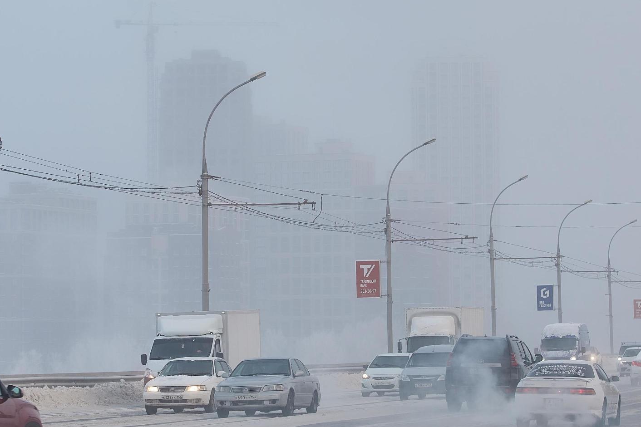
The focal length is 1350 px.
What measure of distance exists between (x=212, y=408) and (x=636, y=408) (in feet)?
39.0

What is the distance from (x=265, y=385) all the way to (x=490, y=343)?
21.5 feet

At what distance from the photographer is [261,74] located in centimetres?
4517

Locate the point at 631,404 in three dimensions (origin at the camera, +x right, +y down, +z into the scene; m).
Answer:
(9.33, 5.73, 40.92)

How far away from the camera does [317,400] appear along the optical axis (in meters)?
37.3

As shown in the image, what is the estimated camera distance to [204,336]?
41.2 m

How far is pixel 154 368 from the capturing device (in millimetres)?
40753

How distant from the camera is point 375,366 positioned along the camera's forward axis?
5111 cm

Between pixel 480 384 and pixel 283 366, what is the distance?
5.24 meters

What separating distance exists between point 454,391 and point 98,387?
13876mm

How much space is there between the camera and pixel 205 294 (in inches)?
1819

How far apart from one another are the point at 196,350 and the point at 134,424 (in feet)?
30.2

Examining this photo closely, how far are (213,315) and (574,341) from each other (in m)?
26.8

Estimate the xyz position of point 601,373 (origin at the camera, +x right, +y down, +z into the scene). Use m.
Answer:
(5.86, 3.35, 28.43)

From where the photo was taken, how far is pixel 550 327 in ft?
216

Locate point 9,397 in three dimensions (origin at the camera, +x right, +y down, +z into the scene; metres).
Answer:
(-3.88, 2.29, 16.62)

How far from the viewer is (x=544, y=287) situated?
3147 inches

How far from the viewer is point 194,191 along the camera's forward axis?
5908 centimetres
